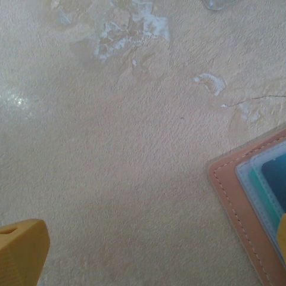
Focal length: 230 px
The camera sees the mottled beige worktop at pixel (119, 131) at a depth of 11.9 centimetres.
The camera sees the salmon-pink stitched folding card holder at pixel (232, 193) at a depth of 10.4 centimetres.
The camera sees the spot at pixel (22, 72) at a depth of 13.5 centimetres.
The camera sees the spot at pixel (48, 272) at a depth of 12.0 centimetres.
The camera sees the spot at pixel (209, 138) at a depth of 10.9 centimetres.
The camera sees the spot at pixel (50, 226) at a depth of 12.2 centimetres.
